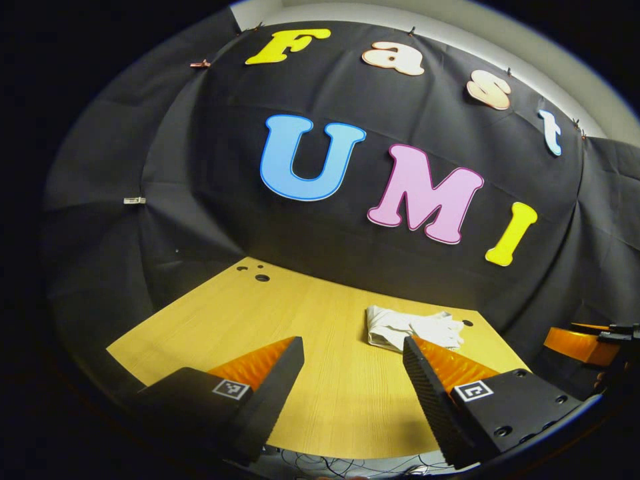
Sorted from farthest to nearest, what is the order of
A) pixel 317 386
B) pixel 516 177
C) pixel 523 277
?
pixel 523 277 > pixel 516 177 > pixel 317 386

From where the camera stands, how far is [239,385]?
7.3cm

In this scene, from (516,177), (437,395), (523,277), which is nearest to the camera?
(437,395)

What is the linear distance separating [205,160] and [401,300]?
102.4 centimetres

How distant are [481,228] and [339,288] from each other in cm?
62.4

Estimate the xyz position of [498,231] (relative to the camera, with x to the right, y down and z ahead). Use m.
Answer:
(0.668, -0.041, 0.601)

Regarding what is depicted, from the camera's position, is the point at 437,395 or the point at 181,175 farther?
the point at 181,175

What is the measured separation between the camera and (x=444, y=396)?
0.058 meters

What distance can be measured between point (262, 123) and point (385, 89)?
45.0 centimetres

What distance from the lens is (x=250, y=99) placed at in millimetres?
607

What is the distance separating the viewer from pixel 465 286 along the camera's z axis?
71.5 centimetres

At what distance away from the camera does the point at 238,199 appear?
0.744m

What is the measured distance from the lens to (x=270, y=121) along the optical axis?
0.620m

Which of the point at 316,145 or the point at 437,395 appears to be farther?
the point at 316,145

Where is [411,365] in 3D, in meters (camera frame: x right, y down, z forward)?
(0.057, 0.096, 0.111)

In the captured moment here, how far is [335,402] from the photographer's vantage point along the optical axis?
307 mm

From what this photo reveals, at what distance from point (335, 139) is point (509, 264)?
35.08 inches

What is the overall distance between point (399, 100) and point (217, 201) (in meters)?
0.792

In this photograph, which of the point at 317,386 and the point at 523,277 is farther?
the point at 523,277

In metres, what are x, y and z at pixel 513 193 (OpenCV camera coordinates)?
(0.724, -0.214, 0.549)

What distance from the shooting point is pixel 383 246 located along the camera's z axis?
0.715 m

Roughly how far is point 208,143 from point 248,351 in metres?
0.799

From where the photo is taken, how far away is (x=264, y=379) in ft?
0.284
